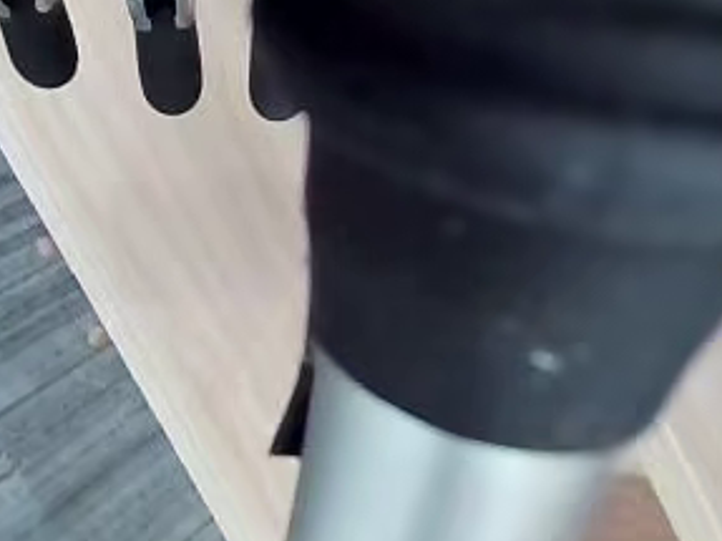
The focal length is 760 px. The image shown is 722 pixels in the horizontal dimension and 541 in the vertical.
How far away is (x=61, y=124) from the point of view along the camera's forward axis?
551mm

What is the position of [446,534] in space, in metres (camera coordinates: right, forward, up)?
(0.006, 0.063, -0.021)

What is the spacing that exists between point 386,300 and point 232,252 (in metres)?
0.58

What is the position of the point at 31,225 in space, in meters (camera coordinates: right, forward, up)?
(-0.269, 0.593, 0.037)

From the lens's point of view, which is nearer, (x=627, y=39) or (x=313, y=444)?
(x=627, y=39)

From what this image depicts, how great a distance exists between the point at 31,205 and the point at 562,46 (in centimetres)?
61.7

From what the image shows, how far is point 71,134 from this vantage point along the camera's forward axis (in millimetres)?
556

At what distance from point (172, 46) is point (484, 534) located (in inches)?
5.26

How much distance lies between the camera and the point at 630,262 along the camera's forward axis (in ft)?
0.17

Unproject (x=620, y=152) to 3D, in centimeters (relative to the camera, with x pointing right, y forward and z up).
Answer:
(1.5, 4.8, 0.7)

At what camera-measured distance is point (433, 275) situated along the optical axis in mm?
53

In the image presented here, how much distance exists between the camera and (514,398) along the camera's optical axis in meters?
0.06

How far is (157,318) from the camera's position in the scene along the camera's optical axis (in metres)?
0.58

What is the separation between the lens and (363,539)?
6.6 cm

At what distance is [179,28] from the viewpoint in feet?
0.52

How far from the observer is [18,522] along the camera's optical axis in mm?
562

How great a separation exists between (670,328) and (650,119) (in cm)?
1.5

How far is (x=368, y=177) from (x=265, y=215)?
60.5 cm

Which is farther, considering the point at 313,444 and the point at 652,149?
the point at 313,444

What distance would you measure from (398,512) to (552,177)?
0.03 meters
